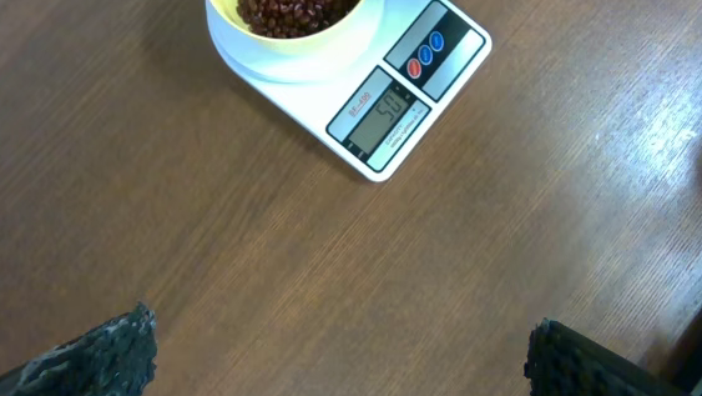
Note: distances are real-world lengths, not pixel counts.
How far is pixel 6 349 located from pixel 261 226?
0.758 feet

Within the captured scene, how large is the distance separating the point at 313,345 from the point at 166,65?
269 mm

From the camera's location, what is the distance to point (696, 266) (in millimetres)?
311

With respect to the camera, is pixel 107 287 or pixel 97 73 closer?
pixel 107 287

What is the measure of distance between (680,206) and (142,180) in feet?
1.432

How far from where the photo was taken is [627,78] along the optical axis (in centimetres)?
33.2

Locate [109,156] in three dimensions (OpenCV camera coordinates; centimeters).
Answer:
(-20.8, -3.5, 34.4)

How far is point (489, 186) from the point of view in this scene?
0.326 m

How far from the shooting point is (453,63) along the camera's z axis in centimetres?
32.3

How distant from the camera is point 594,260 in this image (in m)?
0.315

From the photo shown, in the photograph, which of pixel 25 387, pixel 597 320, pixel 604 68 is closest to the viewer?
pixel 25 387

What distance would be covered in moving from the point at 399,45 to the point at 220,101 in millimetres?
158

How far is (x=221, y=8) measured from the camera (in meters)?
0.271

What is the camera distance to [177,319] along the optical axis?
0.323 metres

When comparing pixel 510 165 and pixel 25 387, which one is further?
pixel 510 165

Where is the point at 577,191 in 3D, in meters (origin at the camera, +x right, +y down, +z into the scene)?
(0.181, -0.005, 0.322)

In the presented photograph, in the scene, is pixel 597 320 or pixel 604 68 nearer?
pixel 597 320

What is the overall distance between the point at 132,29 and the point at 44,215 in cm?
18.0

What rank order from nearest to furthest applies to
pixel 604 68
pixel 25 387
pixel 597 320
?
pixel 25 387 → pixel 597 320 → pixel 604 68

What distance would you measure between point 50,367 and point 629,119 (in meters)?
0.391

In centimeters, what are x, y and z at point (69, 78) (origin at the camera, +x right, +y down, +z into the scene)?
(-25.2, -10.7, 35.6)

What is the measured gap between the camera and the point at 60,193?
342mm

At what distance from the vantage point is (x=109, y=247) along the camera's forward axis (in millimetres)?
333
